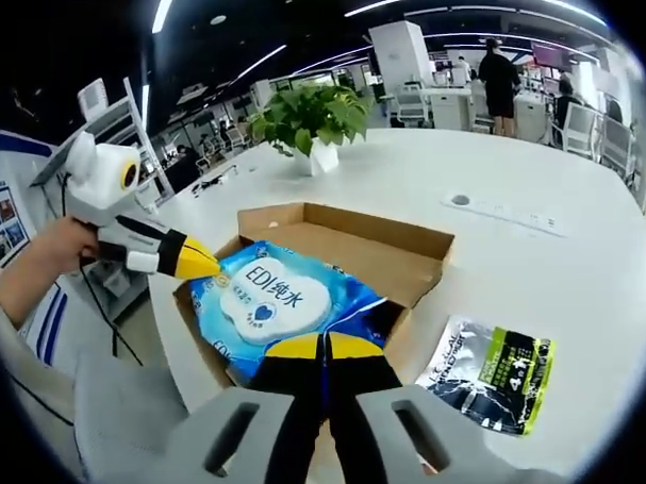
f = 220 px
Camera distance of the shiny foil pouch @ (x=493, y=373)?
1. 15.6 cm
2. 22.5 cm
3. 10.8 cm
1
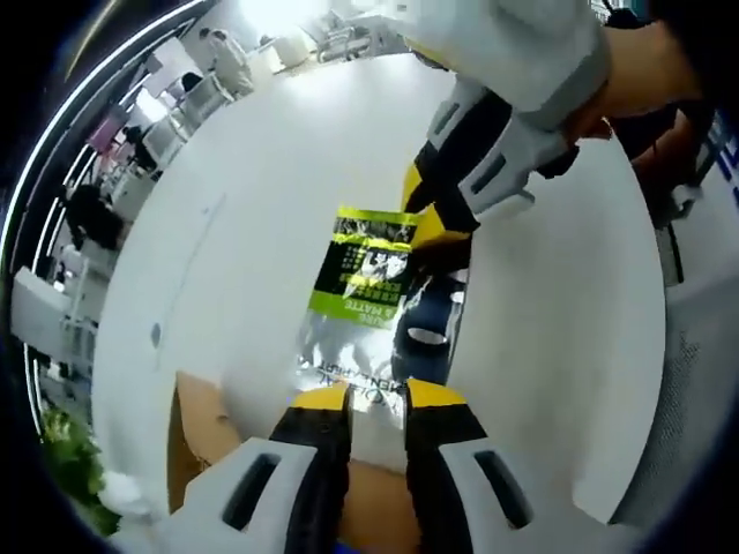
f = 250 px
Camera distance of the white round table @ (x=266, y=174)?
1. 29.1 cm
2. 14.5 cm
1
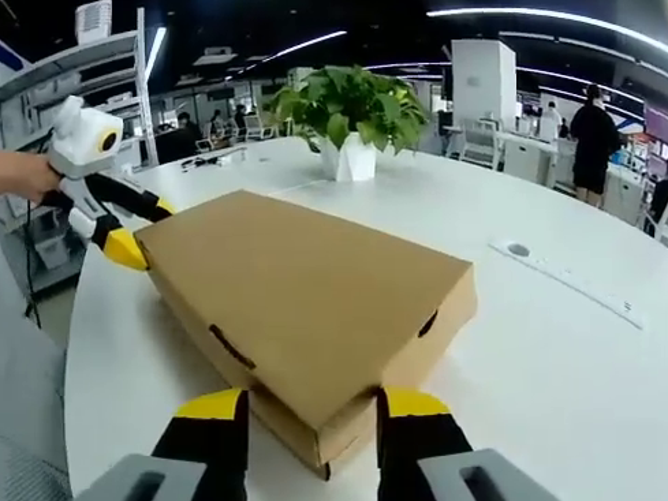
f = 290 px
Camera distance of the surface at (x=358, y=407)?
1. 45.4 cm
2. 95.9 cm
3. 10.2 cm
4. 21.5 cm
3
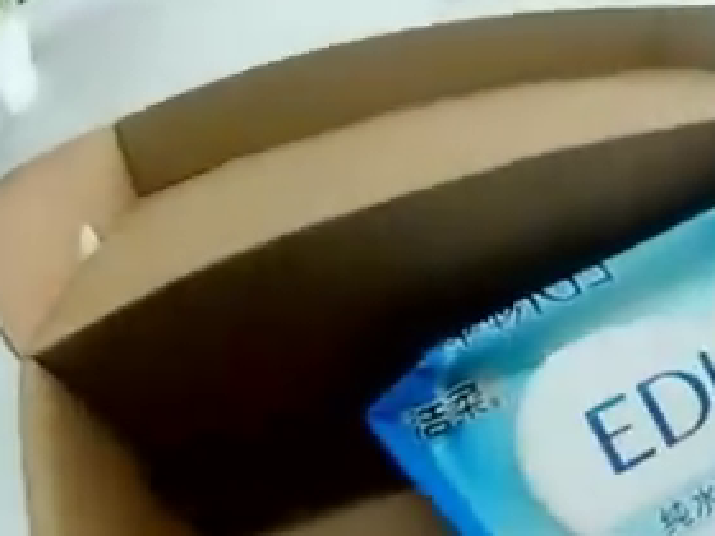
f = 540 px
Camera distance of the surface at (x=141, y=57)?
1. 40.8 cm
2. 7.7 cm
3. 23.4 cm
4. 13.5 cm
1
